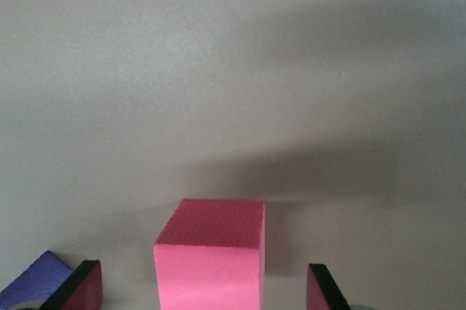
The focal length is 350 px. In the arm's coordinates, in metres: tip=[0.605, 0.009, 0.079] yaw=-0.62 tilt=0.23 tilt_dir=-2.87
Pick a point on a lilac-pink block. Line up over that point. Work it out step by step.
Lilac-pink block: at (209, 248)
Going straight down, the gripper lands at: (215, 249)
Offset right in the picture ≈ -0.003 m
Offset up in the picture ≈ 0.001 m
Picture right, in the arm's axes = (cos(yaw), sin(yaw)) = (cos(-0.62), sin(-0.62)) = (0.814, -0.581)
Picture up, in the arm's axes = (-sin(yaw), cos(yaw)) = (0.581, 0.814)
Move = offset right · picture right + offset up · picture up = -0.003 · (0.814, -0.581) + 0.001 · (0.581, 0.814) = (-0.002, 0.003) m
Goal = tip + move = (0.605, 0.009) + (-0.002, 0.003) = (0.603, 0.012) m
Distance to move = √((-0.002)² + 0.003²) = 0.004 m
Lined up before the move (within 0.02 m)? 0.004 < 0.02, so yes
